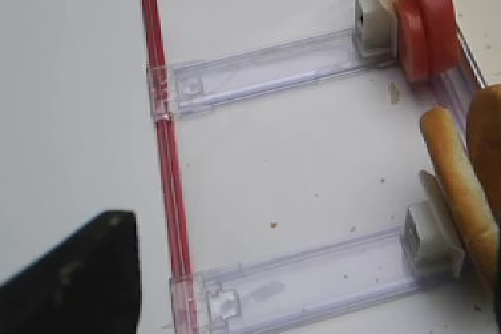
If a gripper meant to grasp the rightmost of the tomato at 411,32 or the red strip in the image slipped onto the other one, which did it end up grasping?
The red strip.
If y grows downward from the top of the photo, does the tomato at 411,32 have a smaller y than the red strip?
Yes.
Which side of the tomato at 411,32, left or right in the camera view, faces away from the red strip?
Right.
